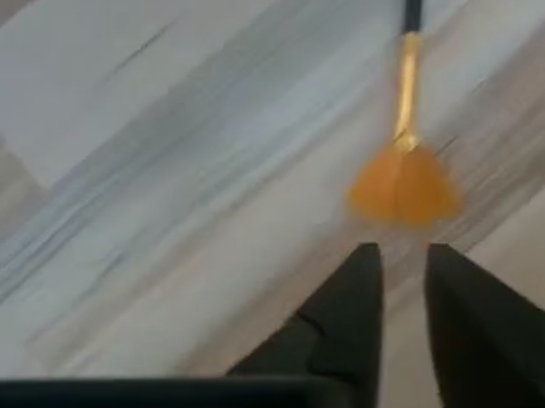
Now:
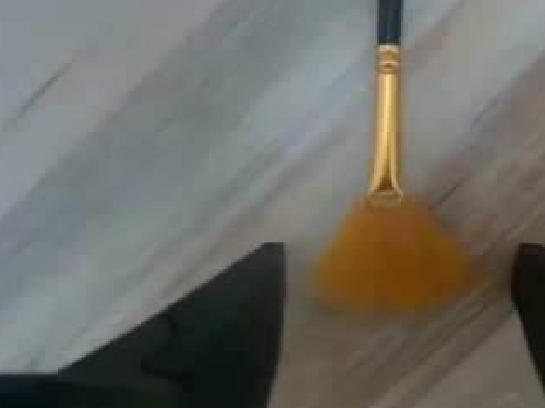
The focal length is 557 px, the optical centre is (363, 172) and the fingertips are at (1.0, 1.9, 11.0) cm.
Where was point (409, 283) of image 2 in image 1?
[418, 206]
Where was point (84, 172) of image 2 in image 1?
[174, 111]
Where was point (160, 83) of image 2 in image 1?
[235, 50]
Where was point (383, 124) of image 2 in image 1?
[404, 90]
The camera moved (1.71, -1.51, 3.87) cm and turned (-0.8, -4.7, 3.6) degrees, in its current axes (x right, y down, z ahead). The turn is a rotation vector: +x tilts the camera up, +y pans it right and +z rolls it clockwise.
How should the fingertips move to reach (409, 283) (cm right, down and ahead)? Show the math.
In image 1: (418, 206)
Lens distortion: small
Without the rotation = (418, 206) rotated by (0.8, 4.7, -3.6) degrees = (466, 194)
Parallax in y = 194 - 283 = -89 px
Pixels from centre = 194 - 172 = 22 px
Depth = (focal length · move down - pixels from centre · move ahead) / parallax = (557 · (-1.51) - 22 · 3.87) / (-89) = (-841.07 - 85.14) / (-89) = -926.21 / (-89) = 10.4 cm
Right of the camera = (x - centre x) · depth / focal length = (409 - 363) · 10.4 / 557 = 0.9 cm
Down from the camera = (y - centre y) · depth / focal length = (283 - 172) · 10.4 / 557 = 2.1 cm
Offset = (right, down, depth) - fingertips = (0.9, 2.1, 10.4) - (1.0, 1.9, 11.0) = (-0.1, 0.2, -0.6) cm
Would the fingertips close on that exact spot? yes
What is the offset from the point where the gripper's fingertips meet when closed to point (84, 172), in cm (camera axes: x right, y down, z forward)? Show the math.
In image 1: (174, 111)
Lens distortion: small
Without the rotation = (174, 111) rotated by (0.8, 4.7, -3.6) degrees = (220, 115)
Parallax in x = 220 - 84 = 136 px
Pixels from centre = 220 - 363 = -143 px
Depth = (focal length · move right - pixels from centre · move ahead) / parallax = (557 · 1.71 - (-143) · 3.87) / 136 = (952.47 - (-553.41)) / 136 = 1505.88 / 136 = 11.1 cm
Right of the camera = (x - centre x) · depth / focal length = (84 - 363) · 11.1 / 557 = -5.6 cm
Down from the camera = (y - centre y) · depth / focal length = (172 - 172) · 11.1 / 557 = 0.0 cm
Offset = (right, down, depth) - fingertips = (-5.6, 0.0, 11.1) - (1.0, 1.9, 11.0) = (-6.6, -1.9, 0.1) cm
Would the fingertips close on that exact spot? no
